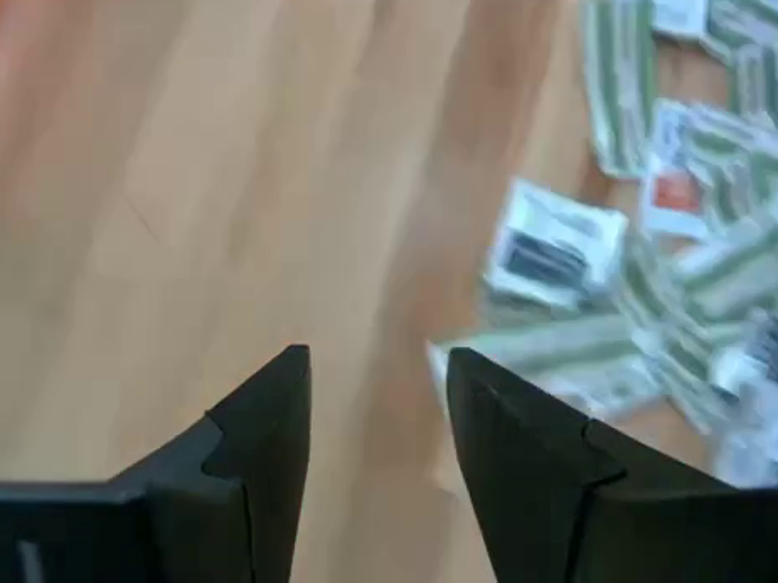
After a vertical flip (top swapped with bottom), which half of the image would the white packet at [558, 246] be in, right or left?
Answer: right
Does the white packet at [558, 246] lie within pixel columns width / 2 to width?
Answer: yes
